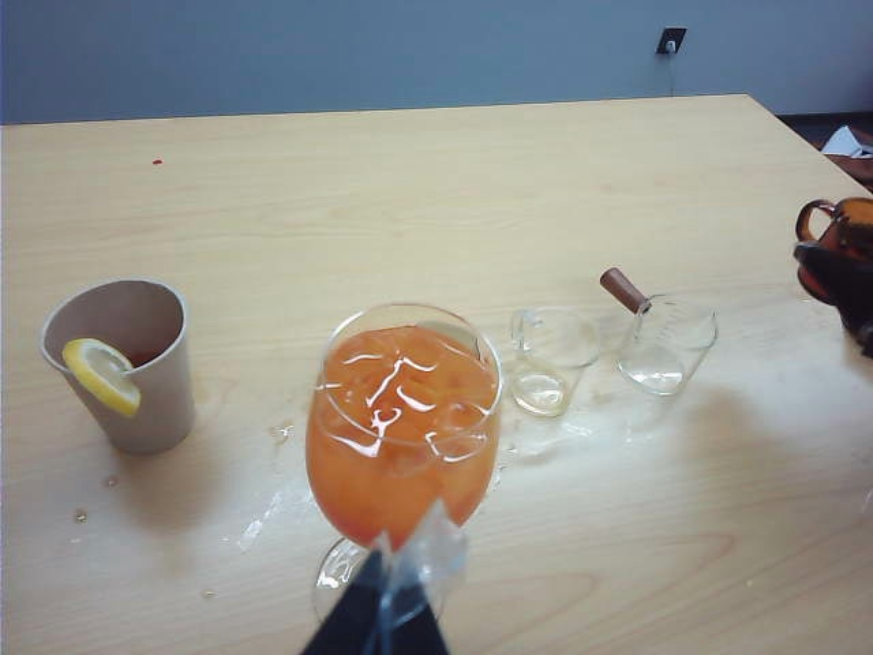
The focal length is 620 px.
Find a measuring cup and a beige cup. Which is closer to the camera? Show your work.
Measuring cup: at (555, 340), depth ≈ 51.6 cm
Beige cup: at (134, 314), depth ≈ 38.4 cm
Compare the depths: 38.4 < 51.6
Answer: beige cup
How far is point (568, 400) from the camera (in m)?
0.474
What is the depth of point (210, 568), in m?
0.356
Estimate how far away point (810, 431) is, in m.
0.485
